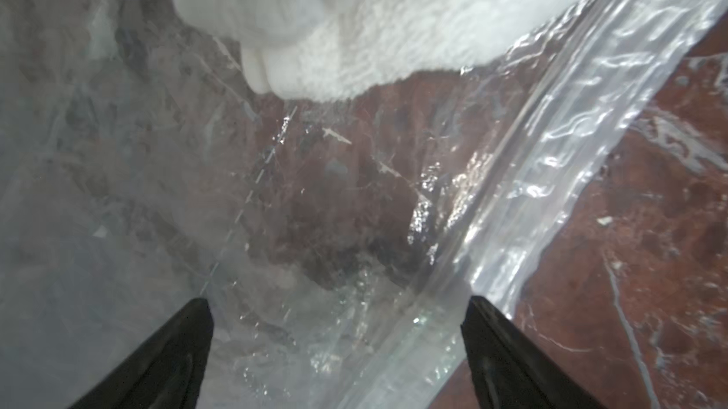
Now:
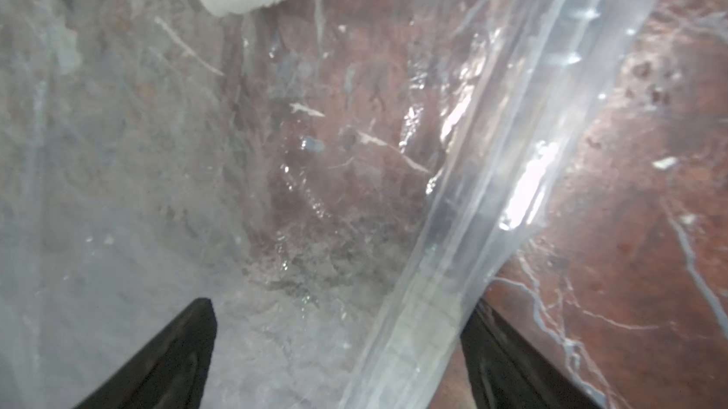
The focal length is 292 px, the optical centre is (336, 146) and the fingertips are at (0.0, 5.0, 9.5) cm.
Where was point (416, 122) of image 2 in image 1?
[432, 164]
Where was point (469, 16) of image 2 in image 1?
[481, 86]
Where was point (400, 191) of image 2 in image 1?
[410, 219]
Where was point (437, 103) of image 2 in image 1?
[451, 151]
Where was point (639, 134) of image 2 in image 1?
[590, 196]
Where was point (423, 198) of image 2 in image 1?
[429, 227]
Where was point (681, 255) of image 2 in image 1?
[611, 292]
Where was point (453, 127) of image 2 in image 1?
[463, 174]
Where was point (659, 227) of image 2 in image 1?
[598, 269]
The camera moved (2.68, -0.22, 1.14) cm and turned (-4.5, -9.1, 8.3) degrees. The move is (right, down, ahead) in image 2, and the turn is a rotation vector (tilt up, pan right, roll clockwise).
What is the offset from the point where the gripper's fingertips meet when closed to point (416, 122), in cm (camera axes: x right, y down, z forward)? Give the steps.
Same point in image 1: (432, 164)
Lens distortion: small
Without the rotation = (432, 164) rotated by (4.5, 9.1, -8.3) degrees = (487, 123)
Parallax in x = 487 - 416 = 71 px
Pixels from centre = 487 - 336 = 151 px
Depth = (focal length * move right - pixels from centre * move ahead) / parallax = (292 * 2.68 - 151 * 1.14) / 71 = (782.56 - 172.14) / 71 = 610.42 / 71 = 8.6 cm
Right of the camera = (x - centre x) * depth / focal length = (416 - 336) * 8.6 / 292 = 2.4 cm
Down from the camera = (y - centre y) * depth / focal length = (122 - 146) * 8.6 / 292 = -0.7 cm
From the fingertips = (right, down, depth) - fingertips = (2.4, -0.7, 8.6) - (0.0, 5.0, 9.5) = (2.4, -5.7, -0.9) cm
Between the fingers? no
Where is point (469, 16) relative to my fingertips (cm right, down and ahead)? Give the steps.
Same point in image 1: (481, 86)
Lens distortion: small
Without the rotation = (481, 86) rotated by (4.5, 9.1, -8.3) degrees = (535, 28)
Parallax in x = 535 - 469 = 66 px
Pixels from centre = 535 - 336 = 199 px
Depth = (focal length * move right - pixels from centre * move ahead) / parallax = (292 * 2.68 - 199 * 1.14) / 66 = (782.56 - 226.86) / 66 = 555.7 / 66 = 8.4 cm
Right of the camera ~ 3.8 cm
Down from the camera ~ -3.5 cm
From the fingertips = (right, down, depth) - fingertips = (3.8, -3.5, 8.4) - (0.0, 5.0, 9.5) = (3.8, -8.5, -1.1) cm
Between the fingers? no
